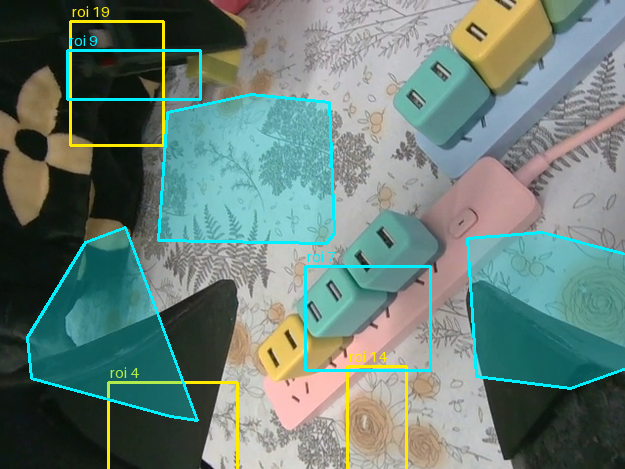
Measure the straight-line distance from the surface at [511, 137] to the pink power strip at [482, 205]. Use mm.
46
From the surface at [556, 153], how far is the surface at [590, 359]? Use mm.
184
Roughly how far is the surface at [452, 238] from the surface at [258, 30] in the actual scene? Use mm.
301
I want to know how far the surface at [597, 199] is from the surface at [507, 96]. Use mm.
76
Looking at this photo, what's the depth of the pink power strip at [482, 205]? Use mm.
231
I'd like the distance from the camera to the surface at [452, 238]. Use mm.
240
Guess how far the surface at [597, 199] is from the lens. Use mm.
218
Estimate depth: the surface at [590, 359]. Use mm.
74
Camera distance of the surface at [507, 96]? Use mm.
230
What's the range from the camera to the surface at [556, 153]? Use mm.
223
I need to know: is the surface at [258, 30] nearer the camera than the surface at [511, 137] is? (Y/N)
N.
